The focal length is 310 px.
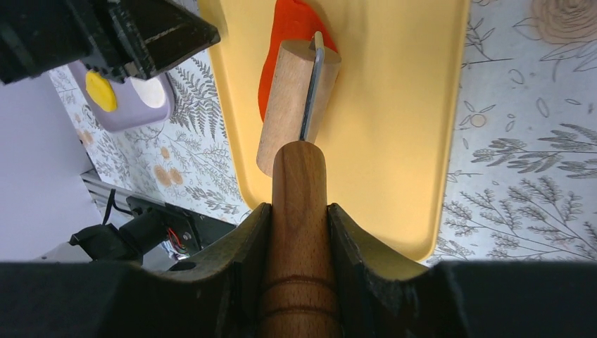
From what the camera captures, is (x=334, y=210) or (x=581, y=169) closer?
(x=334, y=210)

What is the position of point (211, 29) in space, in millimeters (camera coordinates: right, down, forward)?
(-79, -125, 266)

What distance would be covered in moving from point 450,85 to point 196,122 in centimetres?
28.7

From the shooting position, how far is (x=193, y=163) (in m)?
0.421

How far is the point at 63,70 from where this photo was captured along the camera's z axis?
51.3 centimetres

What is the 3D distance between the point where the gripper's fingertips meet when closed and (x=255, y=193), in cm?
23.1

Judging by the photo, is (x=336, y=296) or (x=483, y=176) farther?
(x=483, y=176)

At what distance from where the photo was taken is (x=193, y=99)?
1.175 feet

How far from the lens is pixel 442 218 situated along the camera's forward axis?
0.252 m

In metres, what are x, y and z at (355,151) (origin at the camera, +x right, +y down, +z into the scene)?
(0.048, -0.018, 0.266)

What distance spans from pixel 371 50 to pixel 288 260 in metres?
0.174

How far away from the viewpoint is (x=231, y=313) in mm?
72

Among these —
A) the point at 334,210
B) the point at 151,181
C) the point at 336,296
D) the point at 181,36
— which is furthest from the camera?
the point at 151,181

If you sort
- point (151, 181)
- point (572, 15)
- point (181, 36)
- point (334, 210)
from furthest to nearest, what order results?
point (151, 181), point (181, 36), point (572, 15), point (334, 210)

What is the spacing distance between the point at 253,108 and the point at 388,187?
15.4cm

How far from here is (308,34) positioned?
23.5 cm

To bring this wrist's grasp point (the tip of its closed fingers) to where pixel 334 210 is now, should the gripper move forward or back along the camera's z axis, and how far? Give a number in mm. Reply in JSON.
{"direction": "back", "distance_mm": 19}

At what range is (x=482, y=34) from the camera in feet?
0.595

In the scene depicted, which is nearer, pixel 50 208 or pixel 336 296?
pixel 336 296

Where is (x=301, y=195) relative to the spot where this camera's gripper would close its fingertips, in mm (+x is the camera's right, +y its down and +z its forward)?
(1, -8, -16)

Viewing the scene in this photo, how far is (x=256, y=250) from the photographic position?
10.5 centimetres

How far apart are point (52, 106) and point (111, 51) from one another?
23.58 inches

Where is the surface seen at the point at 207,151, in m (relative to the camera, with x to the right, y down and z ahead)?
(-0.120, -0.027, 0.390)

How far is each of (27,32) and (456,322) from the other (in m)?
0.254

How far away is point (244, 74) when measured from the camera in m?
0.297

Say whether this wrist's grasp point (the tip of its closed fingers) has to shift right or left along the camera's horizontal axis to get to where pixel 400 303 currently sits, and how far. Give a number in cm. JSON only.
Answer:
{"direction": "right", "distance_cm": 1.7}

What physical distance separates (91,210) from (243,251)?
82.7 cm
